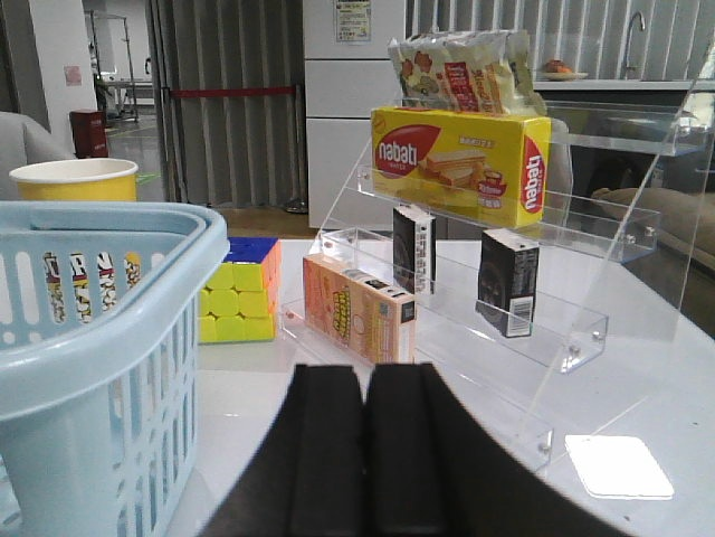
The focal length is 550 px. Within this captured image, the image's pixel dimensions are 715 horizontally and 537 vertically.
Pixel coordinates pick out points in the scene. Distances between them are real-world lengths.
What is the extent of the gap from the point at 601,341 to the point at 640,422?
103 mm

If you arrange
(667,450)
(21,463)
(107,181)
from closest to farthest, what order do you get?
(21,463) → (667,450) → (107,181)

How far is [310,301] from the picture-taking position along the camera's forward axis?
59.1 cm

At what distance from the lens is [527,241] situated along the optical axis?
42.5 centimetres

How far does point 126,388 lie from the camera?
25.5 cm

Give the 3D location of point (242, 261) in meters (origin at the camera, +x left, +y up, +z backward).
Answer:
(0.113, -0.006, -0.558)

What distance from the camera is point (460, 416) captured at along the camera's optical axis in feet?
0.30

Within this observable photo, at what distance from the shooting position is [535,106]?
496 millimetres

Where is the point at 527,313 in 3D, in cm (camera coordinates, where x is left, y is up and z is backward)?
(-13.5, -4.5, -42.9)

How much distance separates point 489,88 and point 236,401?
355 mm

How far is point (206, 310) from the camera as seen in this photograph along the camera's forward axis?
1.884 ft

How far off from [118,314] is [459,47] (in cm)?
37.7

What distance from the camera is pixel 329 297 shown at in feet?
1.83

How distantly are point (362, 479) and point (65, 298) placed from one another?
0.38 m

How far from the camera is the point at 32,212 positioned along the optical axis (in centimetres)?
38.7

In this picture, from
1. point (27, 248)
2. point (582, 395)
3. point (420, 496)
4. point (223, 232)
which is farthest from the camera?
point (582, 395)

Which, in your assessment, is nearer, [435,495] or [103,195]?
[435,495]

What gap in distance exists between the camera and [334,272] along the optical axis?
54.2cm

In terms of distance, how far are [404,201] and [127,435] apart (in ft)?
1.23

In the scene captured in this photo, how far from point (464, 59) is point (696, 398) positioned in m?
0.36

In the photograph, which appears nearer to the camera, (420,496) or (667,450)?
(420,496)

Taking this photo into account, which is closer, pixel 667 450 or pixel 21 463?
pixel 21 463

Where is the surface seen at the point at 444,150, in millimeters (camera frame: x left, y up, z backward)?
(-84, 98, -512)
